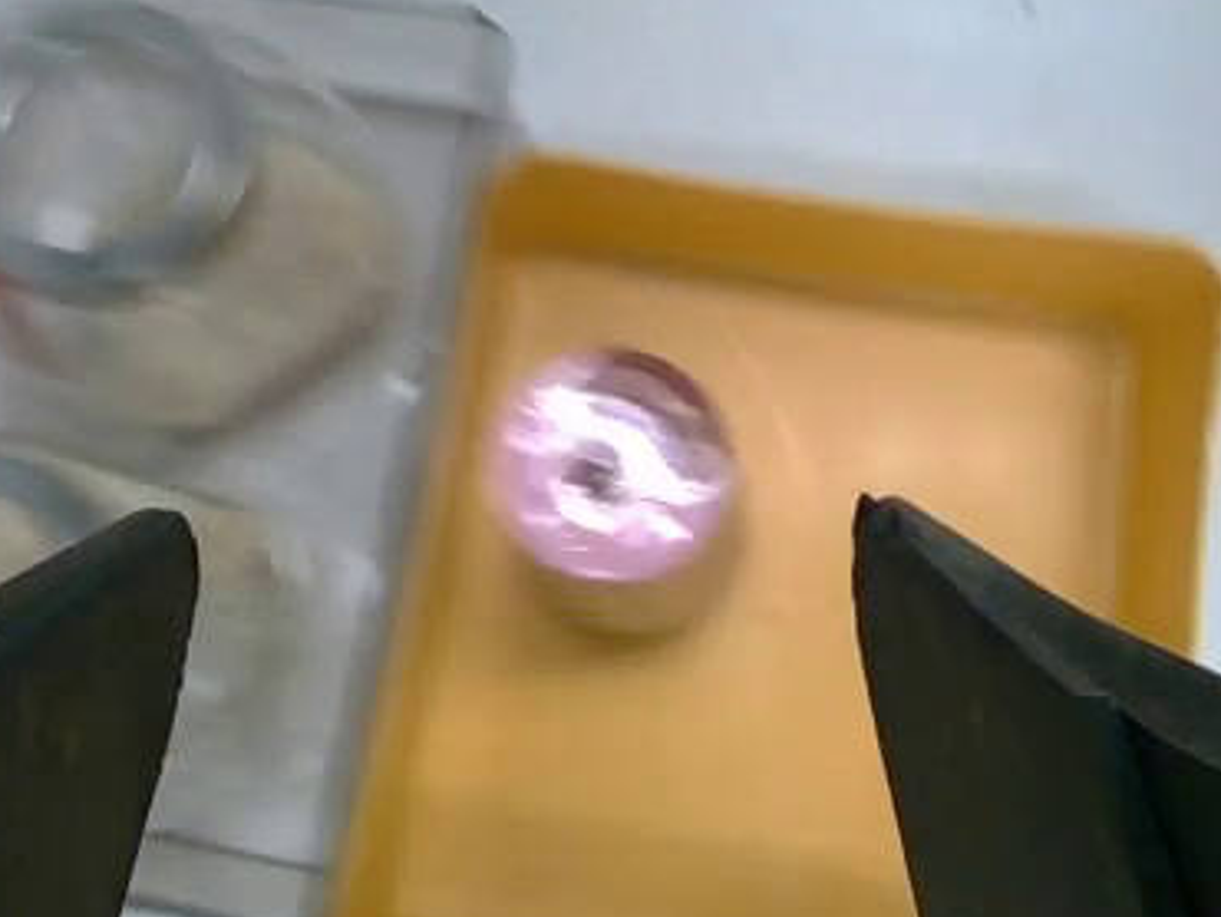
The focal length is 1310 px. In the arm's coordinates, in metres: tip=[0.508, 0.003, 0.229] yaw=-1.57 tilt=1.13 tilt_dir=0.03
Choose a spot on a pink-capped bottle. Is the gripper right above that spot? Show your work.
Pink-capped bottle: at (618, 479)
Spot straight below the gripper: (588, 600)
Error right in the image ≈ 0.006 m
Error up in the image ≈ 0.023 m
Image right, in the arm's axes = (cos(yaw), sin(yaw)) = (cos(-1.57), sin(-1.57)) = (0.001, -1.000)
Image up, in the arm's axes = (-sin(yaw), cos(yaw)) = (1.000, 0.001)
Move = error right * image right + error up * image up = 0.006 * (0.001, -1.000) + 0.023 * (1.000, 0.001) = (0.023, -0.006) m
New position = tip + move = (0.508, 0.003) + (0.023, -0.006) = (0.531, -0.003) m
Distance to move = sqrt(0.023^2 + (-0.006)^2) = 0.024 m
Lined up (within 0.02 m)? 0.024 >= 0.02, so no
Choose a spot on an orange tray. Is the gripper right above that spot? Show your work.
Orange tray: at (826, 783)
Spot straight below the gripper: (588, 600)
Error right in the image ≈ 0.054 m
Error up in the image ≈ -0.041 m
Image right, in the arm's axes = (cos(yaw), sin(yaw)) = (cos(-1.57), sin(-1.57)) = (0.001, -1.000)
Image up, in the arm's axes = (-sin(yaw), cos(yaw)) = (1.000, 0.001)
Move = error right * image right + error up * image up = 0.054 * (0.001, -1.000) + (-0.041) * (1.000, 0.001) = (-0.041, -0.054) m
New position = tip + move = (0.508, 0.003) + (-0.041, -0.054) = (0.467, -0.051) m
Distance to move = sqrt((-0.041)^2 + (-0.054)^2) = 0.068 m
Lined up (within 0.02 m)? 0.068 >= 0.02, so no
